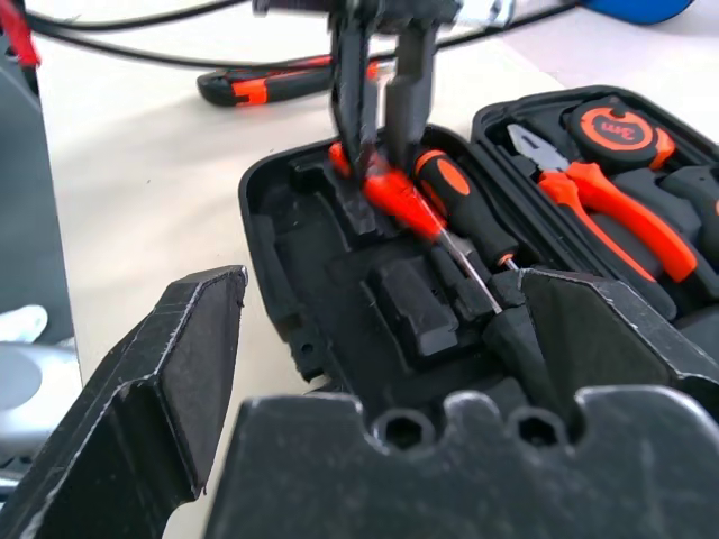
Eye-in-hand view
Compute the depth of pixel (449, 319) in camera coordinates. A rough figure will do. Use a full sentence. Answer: Relative to the camera, pixel (449, 319) sits at a depth of 20 centimetres.
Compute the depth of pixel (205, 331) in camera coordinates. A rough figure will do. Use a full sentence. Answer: Relative to the camera, pixel (205, 331) sits at a depth of 8 centimetres.
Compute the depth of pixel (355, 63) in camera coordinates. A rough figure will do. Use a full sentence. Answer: Relative to the camera, pixel (355, 63) sits at a depth of 21 centimetres.
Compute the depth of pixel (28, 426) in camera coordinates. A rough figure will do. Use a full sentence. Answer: Relative to the camera, pixel (28, 426) sits at a depth of 31 centimetres.
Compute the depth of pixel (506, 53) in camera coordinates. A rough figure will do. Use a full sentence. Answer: Relative to the camera, pixel (506, 53) sits at a depth of 40 centimetres.
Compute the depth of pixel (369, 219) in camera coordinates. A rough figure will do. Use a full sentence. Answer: Relative to the camera, pixel (369, 219) sits at a depth of 24 centimetres.
